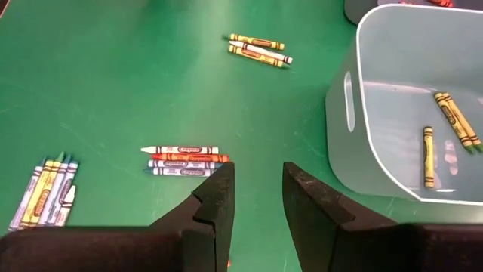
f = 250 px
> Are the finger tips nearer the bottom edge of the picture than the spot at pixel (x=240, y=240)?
No.
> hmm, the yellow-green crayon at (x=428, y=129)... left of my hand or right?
Right.
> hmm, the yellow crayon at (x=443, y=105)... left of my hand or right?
Right.
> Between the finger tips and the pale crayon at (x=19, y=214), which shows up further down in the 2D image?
The pale crayon at (x=19, y=214).
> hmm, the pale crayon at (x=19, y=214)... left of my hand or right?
Left.
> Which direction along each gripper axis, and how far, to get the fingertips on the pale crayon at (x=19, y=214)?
Left by 25.0 centimeters, then down by 11.8 centimeters, then forward by 11.9 centimeters.
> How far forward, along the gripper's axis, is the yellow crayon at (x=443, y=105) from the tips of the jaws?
Roughly 23.0 centimeters.
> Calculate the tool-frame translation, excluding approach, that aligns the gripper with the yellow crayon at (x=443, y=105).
Right by 26.7 centimeters, then down by 2.5 centimeters.
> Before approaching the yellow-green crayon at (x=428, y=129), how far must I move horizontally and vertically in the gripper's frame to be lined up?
Right by 23.6 centimeters, then down by 5.1 centimeters.
